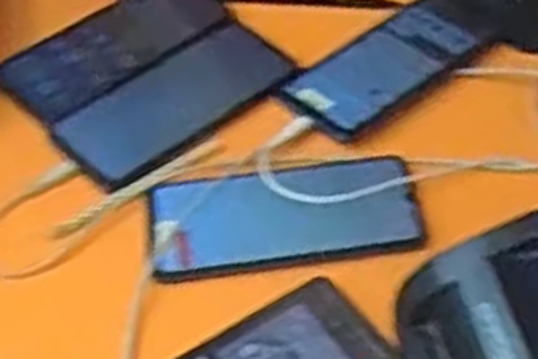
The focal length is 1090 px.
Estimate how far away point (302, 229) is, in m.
0.67
